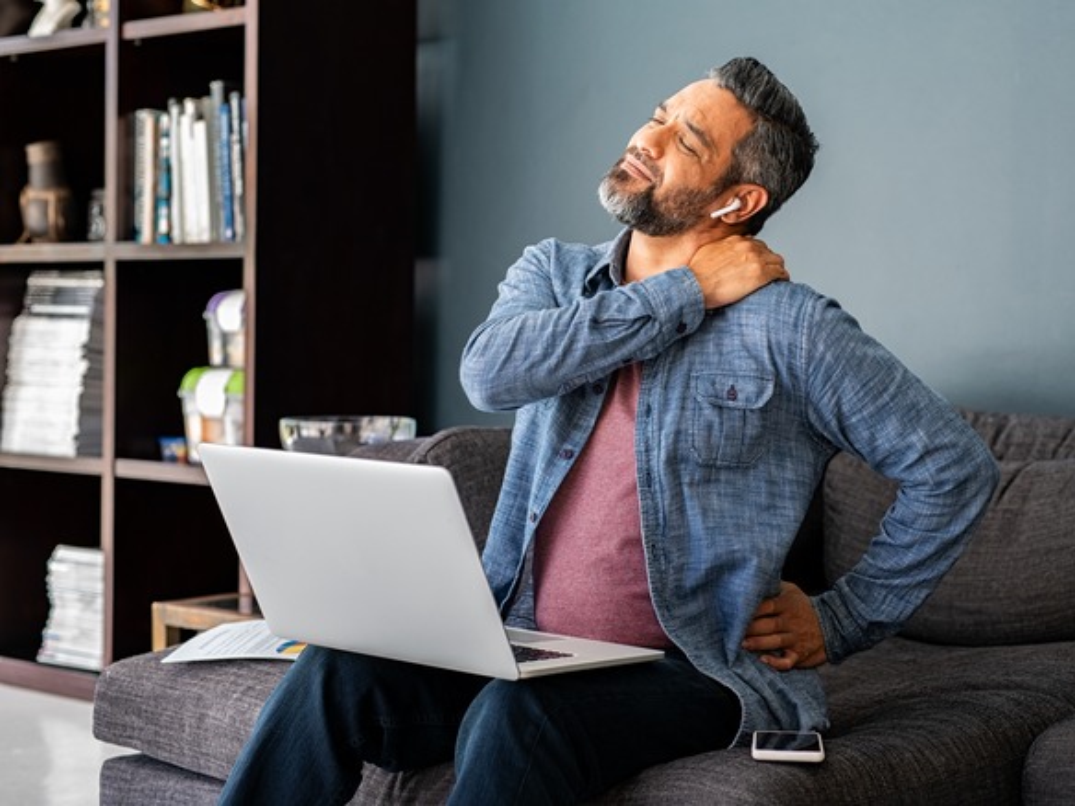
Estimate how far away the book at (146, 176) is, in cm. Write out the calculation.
Endpoints: (148, 109), (144, 244)
Actual span ≈ 29.0 cm
Apparent span = √((148 − 144)² + (244 − 109)²) = 135 px
Focal length ≈ 1660 px
Depth = focal length × actual span / apparent span = 1660 × 29.0 / 135 = 356.6 cm
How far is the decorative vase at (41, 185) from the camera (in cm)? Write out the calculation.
Endpoints: (44, 140), (44, 242)
Actual span ≈ 23.8 cm
Apparent span = 242 − 140 = 102 px
Depth = focal length × actual span / apparent span = 1660 × 23.8 / 102 = 387.3 cm
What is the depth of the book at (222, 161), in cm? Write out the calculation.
Endpoints: (219, 80), (223, 241)
Actual span ≈ 33.7 cm
Apparent span = √((223 − 219)² + (241 − 80)²) = 161 px
Depth = focal length × actual span / apparent span = 1660 × 33.7 / 161 = 347.5 cm
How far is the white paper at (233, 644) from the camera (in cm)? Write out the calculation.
Endpoints: (172, 649), (306, 647)
Actual span ≈ 18.2 cm
Apparent span = √((306 − 172)² + (649 − 647)²) = 134 px
Depth = focal length × actual span / apparent span = 1660 × 18.2 / 134 = 225.5 cm
